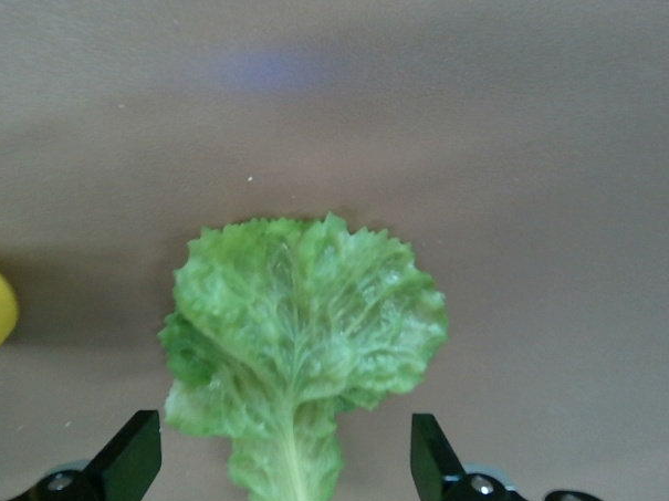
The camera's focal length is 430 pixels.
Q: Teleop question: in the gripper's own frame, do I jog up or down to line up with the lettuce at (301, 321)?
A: up
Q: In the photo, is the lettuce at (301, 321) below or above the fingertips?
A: above
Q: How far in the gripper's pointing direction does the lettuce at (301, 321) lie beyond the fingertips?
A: ~0.006 m
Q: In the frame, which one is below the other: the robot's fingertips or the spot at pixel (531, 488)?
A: the spot at pixel (531, 488)
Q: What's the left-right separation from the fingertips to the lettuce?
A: right by 0.004 m
